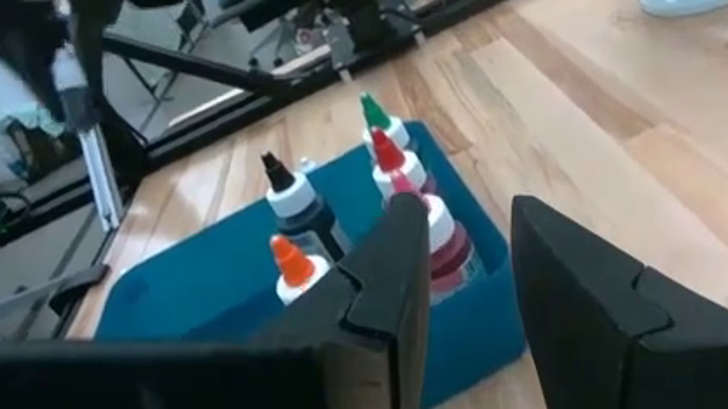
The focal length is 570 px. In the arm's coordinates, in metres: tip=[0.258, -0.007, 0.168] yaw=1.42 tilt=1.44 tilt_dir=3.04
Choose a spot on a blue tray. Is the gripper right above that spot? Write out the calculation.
Blue tray: pixel (194, 296)
Going straight down, the gripper lands: below the image
Offset right in the image ≈ -0.259 m
Offset up in the image ≈ 0.227 m
Image right, in the arm's axes = (cos(yaw), sin(yaw)) = (cos(1.42), sin(1.42)) = (0.150, 0.989)
Image up, in the arm's axes = (-sin(yaw), cos(yaw)) = (-0.989, 0.150)
Move = offset right · image right + offset up · image up = -0.259 · (0.150, 0.989) + 0.227 · (-0.989, 0.150) = (-0.263, -0.222) m
Goal = tip + move = (0.258, -0.007) + (-0.263, -0.222) = (-0.005, -0.229) m
Distance to move = √((-0.263)² + (-0.222)²) = 0.344 m
Lined up (within 0.02 m)? 0.344 ≥ 0.02, so no
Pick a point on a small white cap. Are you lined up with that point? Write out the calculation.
Small white cap: pixel (411, 168)
Going straight down, the gripper lands: below the image
Offset right in the image ≈ -0.048 m
Offset up in the image ≈ 0.166 m
Image right, in the arm's axes = (cos(yaw), sin(yaw)) = (cos(1.42), sin(1.42)) = (0.150, 0.989)
Image up, in the arm's axes = (-sin(yaw), cos(yaw)) = (-0.989, 0.150)
Move = offset right · image right + offset up · image up = -0.048 · (0.150, 0.989) + 0.166 · (-0.989, 0.150) = (-0.171, -0.023) m
Goal = tip + move = (0.258, -0.007) + (-0.171, -0.023) = (0.087, -0.030) m
Distance to move = √((-0.171)² + (-0.023)²) = 0.173 m
Lined up (within 0.02 m)? 0.173 ≥ 0.02, so no
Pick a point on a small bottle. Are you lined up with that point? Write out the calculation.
Small bottle: pixel (306, 219)
Going straight down, the gripper lands: below the image
Offset right in the image ≈ -0.127 m
Offset up in the image ≈ 0.188 m
Image right, in the arm's axes = (cos(yaw), sin(yaw)) = (cos(1.42), sin(1.42)) = (0.150, 0.989)
Image up, in the arm's axes = (-sin(yaw), cos(yaw)) = (-0.989, 0.150)
Move = offset right · image right + offset up · image up = -0.127 · (0.150, 0.989) + 0.188 · (-0.989, 0.150) = (-0.205, -0.097) m
Goal = tip + move = (0.258, -0.007) + (-0.205, -0.097) = (0.053, -0.104) m
Distance to move = √((-0.205)² + (-0.097)²) = 0.227 m
Lined up (within 0.02 m)? 0.227 ≥ 0.02, so no
